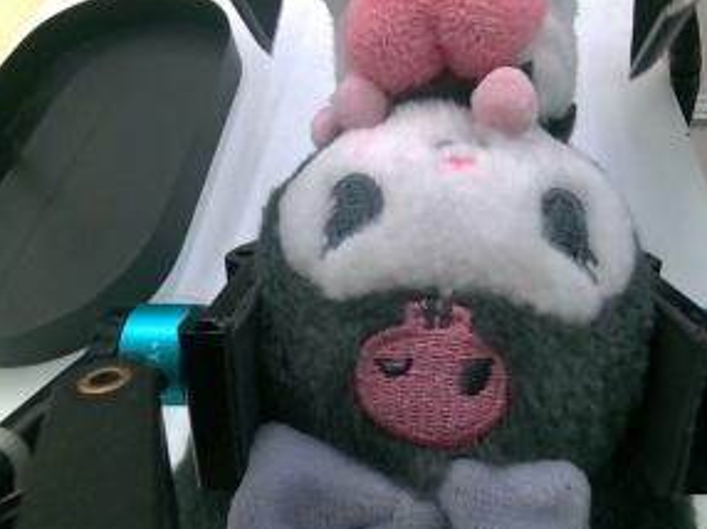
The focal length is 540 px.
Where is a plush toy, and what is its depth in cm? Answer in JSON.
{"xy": [443, 16], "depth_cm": 6.7}
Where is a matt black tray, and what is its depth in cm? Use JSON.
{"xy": [30, 231], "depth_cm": 31.6}
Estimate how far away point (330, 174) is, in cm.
6.6
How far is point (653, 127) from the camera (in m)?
0.339
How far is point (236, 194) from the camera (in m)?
0.325
